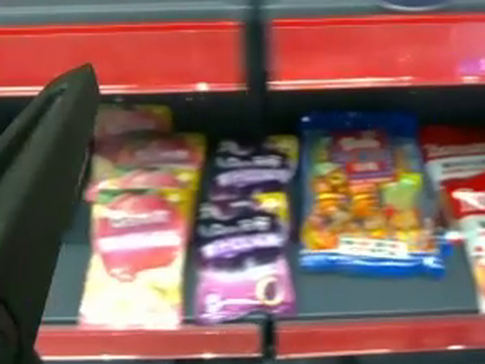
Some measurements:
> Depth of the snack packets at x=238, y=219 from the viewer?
66.1 centimeters
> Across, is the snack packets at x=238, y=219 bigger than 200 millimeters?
no
